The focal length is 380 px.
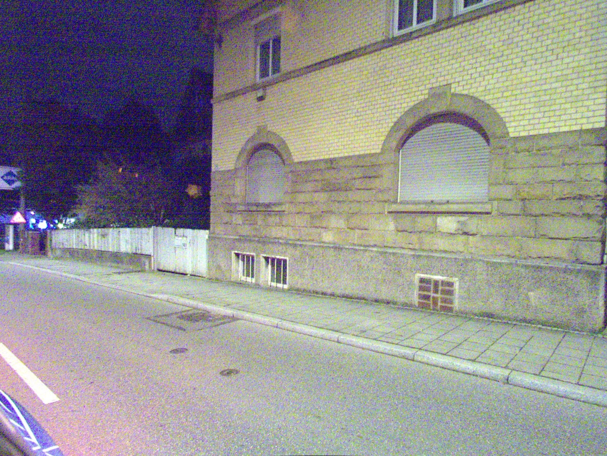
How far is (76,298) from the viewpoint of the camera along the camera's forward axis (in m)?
9.07

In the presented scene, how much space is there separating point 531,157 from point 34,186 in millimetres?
32375

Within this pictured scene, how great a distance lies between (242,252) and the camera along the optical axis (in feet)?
32.7

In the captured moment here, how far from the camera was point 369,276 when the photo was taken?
7.25 meters

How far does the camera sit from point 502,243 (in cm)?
562

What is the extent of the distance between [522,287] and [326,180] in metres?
4.21

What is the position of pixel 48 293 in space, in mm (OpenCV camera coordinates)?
(-6363, 1595, 9772)

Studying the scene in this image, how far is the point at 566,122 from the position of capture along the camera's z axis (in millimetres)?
5063

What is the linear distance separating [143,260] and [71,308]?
621cm

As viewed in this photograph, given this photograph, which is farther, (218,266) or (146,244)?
(146,244)

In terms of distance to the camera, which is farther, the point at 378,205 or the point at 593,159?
the point at 378,205

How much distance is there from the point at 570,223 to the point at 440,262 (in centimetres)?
194

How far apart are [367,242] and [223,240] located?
4732mm

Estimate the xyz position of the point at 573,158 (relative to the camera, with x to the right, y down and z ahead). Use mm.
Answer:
(3675, -913, 4986)

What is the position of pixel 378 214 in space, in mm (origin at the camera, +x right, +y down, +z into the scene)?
(1431, -249, 7174)

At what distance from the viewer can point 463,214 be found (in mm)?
6069

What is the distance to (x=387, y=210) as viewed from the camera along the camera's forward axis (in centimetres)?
701

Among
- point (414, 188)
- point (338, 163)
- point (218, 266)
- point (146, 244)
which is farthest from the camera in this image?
point (146, 244)

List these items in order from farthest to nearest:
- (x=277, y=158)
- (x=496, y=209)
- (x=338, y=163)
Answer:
(x=277, y=158) → (x=338, y=163) → (x=496, y=209)

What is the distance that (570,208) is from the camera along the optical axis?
197 inches

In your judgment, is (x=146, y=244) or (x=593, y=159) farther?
(x=146, y=244)

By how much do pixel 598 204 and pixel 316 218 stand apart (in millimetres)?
4919

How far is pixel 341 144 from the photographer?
7.77 m
